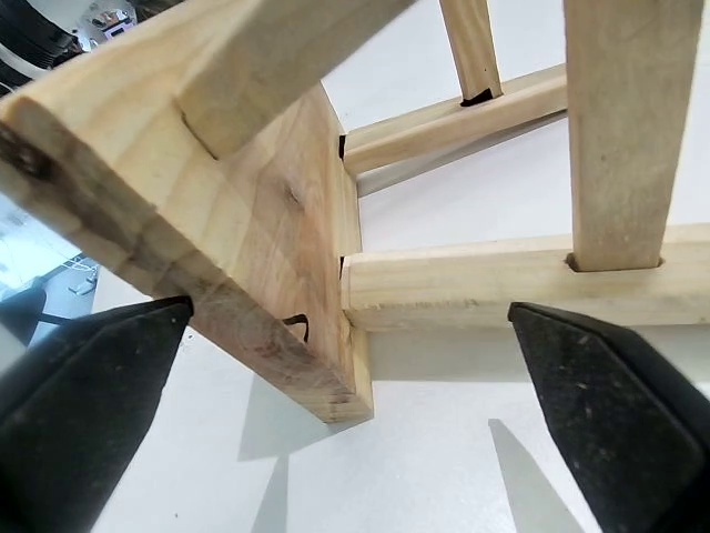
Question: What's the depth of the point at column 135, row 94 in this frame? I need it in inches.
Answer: 2.8

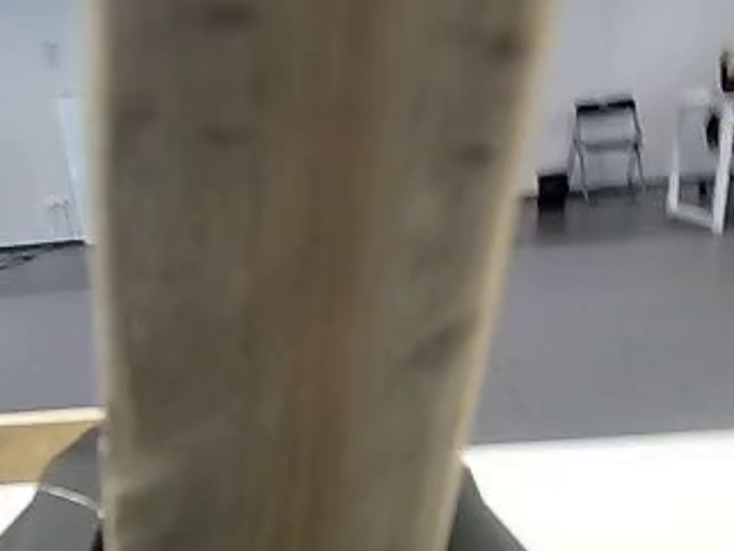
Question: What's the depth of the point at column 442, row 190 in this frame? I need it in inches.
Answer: 2.1

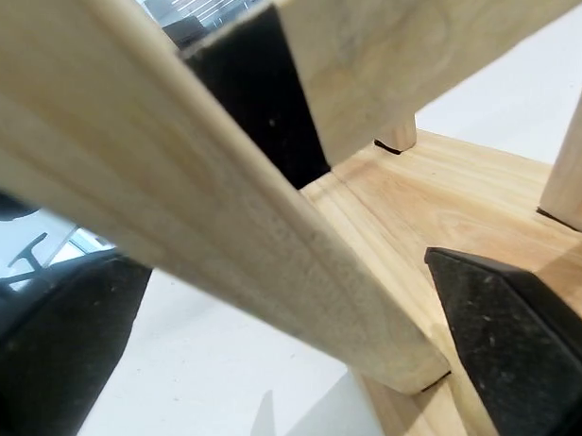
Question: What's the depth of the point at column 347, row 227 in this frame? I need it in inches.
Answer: 7.5

